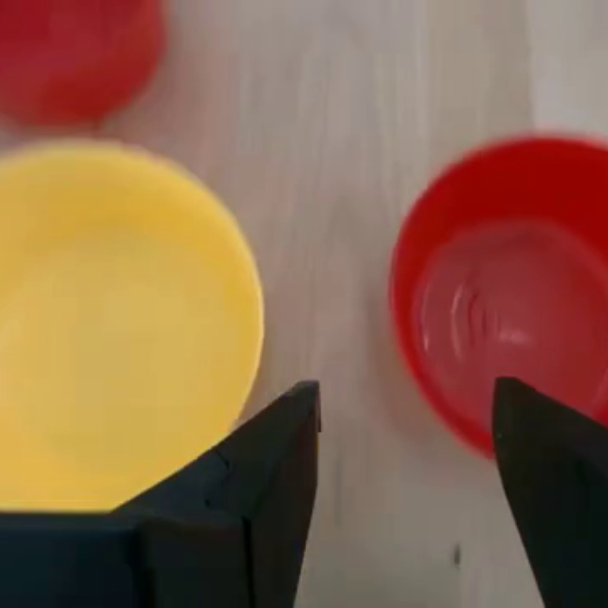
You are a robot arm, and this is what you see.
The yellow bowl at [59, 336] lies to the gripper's left.
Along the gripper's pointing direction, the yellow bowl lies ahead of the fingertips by 90 mm.
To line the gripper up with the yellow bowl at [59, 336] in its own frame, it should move 118 mm to the left and 26 mm down.
